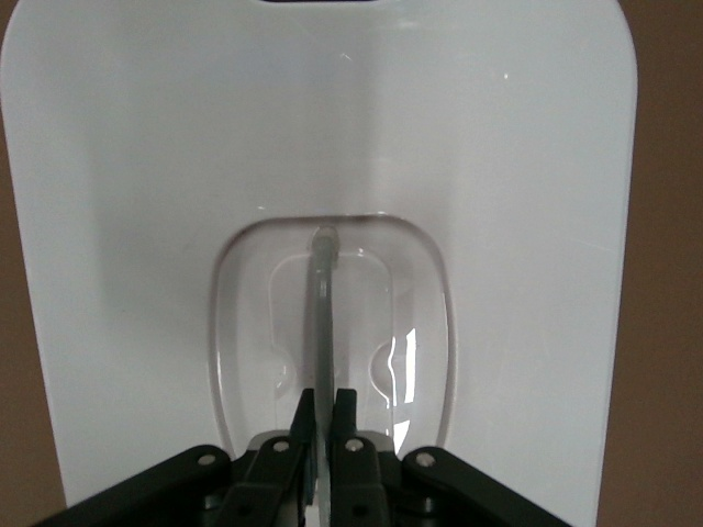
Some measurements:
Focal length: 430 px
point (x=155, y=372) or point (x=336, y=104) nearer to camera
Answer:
Point (x=336, y=104)
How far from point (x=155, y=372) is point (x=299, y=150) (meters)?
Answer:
0.136 meters
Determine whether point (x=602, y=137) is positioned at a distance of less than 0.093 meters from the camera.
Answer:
No
